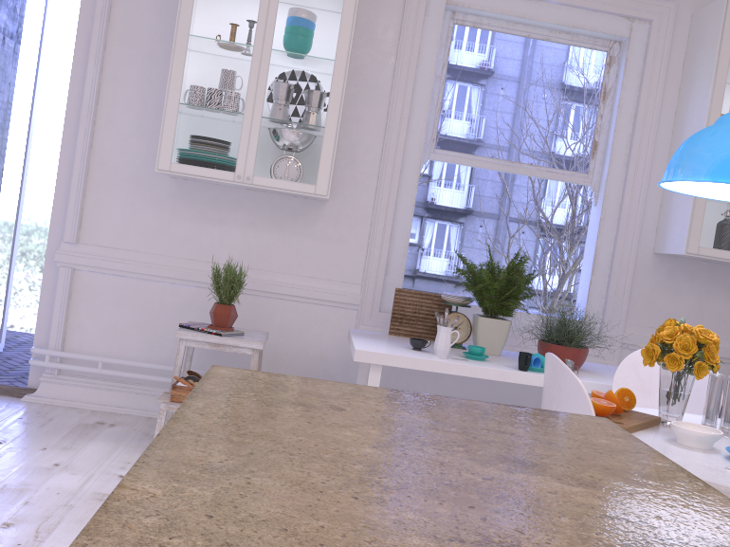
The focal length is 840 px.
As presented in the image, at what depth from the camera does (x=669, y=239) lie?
4352mm

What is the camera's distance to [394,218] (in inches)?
177

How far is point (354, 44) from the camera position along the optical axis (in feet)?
14.4

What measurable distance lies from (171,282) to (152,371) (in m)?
0.47

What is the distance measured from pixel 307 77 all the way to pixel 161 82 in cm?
85

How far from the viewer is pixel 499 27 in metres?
4.57

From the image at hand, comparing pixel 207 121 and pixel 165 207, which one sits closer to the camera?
pixel 207 121

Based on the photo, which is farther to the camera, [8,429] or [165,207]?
[165,207]

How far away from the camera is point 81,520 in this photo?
2.85 metres

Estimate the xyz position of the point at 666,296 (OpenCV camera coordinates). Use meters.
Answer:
(1.66, 0.13, 4.56)

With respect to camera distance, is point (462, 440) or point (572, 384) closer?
point (462, 440)

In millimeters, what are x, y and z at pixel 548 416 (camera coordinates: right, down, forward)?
(290, 226, 1318)

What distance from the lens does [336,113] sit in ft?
13.2

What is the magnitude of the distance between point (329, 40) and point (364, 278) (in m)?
1.23

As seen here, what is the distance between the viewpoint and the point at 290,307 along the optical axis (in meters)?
4.45

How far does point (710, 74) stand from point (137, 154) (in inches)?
115

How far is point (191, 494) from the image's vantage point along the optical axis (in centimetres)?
72

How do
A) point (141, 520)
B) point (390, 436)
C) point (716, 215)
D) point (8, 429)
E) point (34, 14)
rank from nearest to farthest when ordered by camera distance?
point (141, 520) → point (390, 436) → point (8, 429) → point (716, 215) → point (34, 14)

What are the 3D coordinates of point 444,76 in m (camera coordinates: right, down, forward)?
(0.43, -1.08, 4.57)

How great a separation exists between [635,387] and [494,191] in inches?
184

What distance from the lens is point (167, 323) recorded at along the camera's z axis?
174 inches

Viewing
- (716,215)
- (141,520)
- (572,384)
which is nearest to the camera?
(141,520)

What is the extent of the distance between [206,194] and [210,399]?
134 inches
